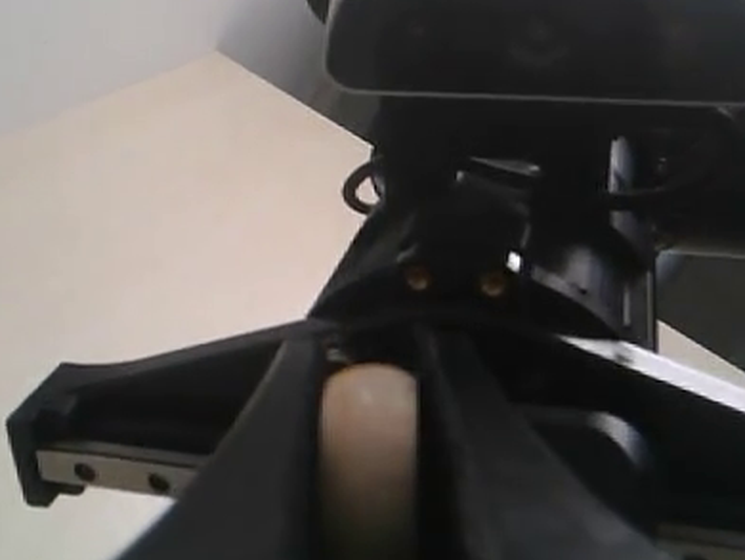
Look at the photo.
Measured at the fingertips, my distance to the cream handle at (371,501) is 34 millimeters.
